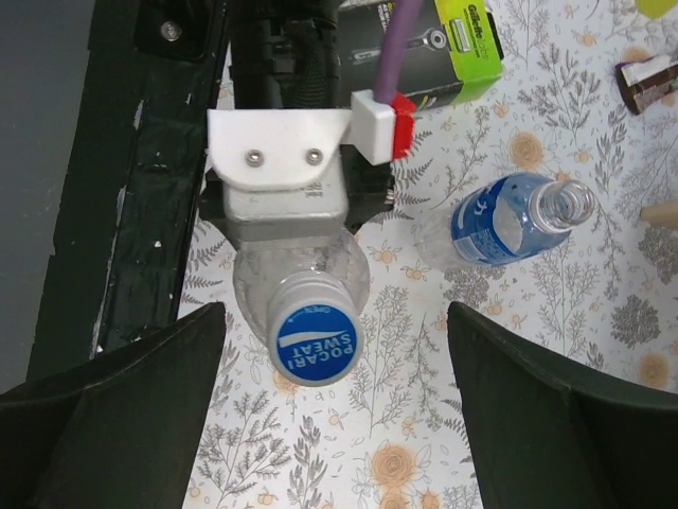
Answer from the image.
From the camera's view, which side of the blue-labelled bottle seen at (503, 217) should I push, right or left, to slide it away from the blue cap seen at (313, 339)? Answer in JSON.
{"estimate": "left"}
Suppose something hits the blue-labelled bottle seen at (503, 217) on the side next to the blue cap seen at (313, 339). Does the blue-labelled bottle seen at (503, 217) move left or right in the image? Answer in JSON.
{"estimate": "right"}
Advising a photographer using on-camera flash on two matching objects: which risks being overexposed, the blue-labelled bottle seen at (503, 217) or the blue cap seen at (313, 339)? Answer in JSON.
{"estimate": "the blue cap"}
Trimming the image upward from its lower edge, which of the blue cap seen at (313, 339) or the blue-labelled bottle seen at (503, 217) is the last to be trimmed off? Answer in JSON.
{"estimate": "the blue-labelled bottle"}
